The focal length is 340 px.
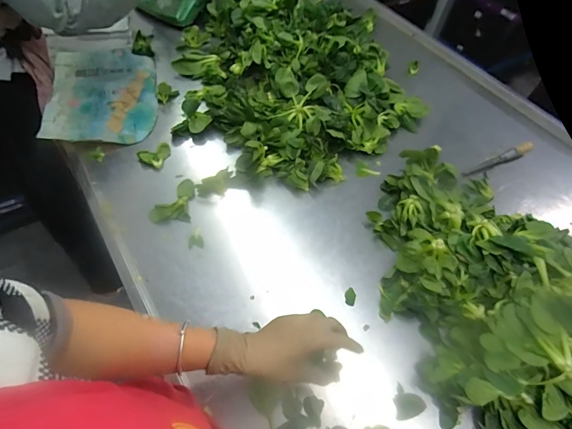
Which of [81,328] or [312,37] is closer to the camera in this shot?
[81,328]

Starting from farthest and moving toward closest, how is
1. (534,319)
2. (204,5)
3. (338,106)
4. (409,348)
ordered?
(204,5), (338,106), (409,348), (534,319)

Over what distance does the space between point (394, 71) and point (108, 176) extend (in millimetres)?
829

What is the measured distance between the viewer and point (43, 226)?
4.439 feet

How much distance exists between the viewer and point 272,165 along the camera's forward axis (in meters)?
0.720

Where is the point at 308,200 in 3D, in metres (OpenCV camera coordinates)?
(0.046, -0.029, 0.721)

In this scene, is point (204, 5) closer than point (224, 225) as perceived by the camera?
No

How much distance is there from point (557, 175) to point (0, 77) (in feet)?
4.069

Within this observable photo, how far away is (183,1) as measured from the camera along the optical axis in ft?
3.304

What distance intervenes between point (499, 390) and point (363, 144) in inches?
20.58

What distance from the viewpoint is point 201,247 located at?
0.638m

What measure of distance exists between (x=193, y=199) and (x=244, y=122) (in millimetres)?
214

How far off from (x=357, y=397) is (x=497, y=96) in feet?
2.922

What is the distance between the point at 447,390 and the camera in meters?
0.477

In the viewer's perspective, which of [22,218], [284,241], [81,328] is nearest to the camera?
[81,328]

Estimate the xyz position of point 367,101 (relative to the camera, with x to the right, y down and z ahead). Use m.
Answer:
(0.187, -0.259, 0.784)

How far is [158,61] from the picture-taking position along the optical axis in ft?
3.124

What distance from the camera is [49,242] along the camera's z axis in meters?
1.400

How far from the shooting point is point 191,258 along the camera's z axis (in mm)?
624

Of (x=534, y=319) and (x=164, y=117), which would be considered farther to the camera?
(x=164, y=117)

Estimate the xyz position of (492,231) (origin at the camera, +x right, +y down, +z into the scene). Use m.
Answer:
(0.351, 0.029, 0.581)

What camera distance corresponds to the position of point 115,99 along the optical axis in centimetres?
82.5

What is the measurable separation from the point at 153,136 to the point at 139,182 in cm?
12.7
